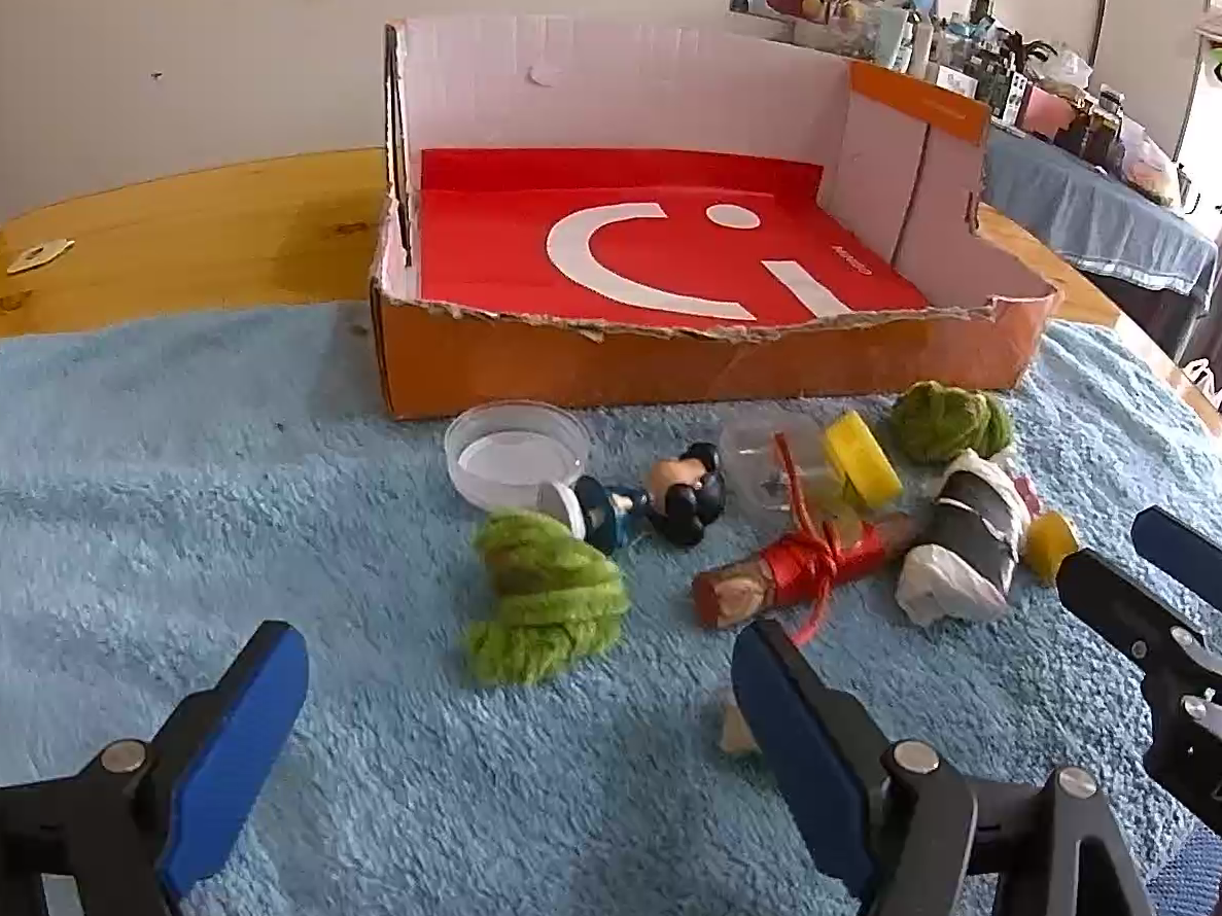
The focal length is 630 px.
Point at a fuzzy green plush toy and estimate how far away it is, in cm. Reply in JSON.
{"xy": [560, 592], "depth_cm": 13.2}
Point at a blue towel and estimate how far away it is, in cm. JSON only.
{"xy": [463, 880], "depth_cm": 10.6}
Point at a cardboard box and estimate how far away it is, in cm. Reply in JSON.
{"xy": [886, 150], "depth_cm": 29.5}
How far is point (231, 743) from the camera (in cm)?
7.7
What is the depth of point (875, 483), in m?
0.16
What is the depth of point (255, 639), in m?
0.10
